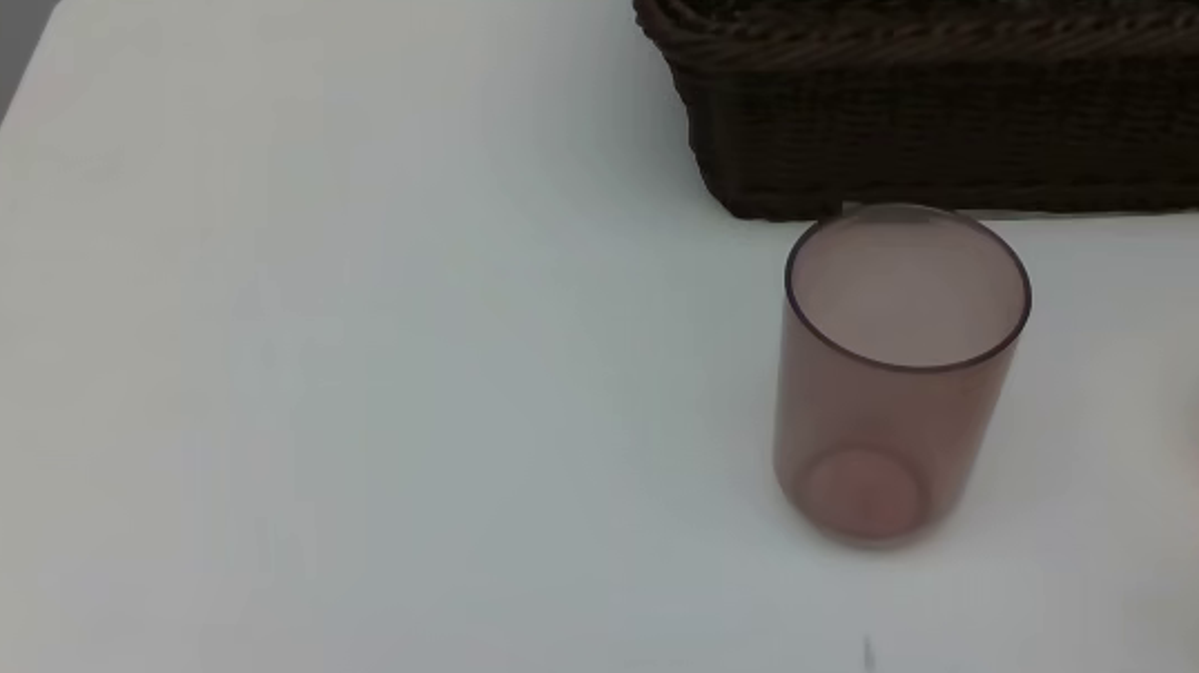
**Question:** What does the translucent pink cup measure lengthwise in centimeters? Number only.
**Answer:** 11

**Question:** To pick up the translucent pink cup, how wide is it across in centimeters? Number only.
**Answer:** 6

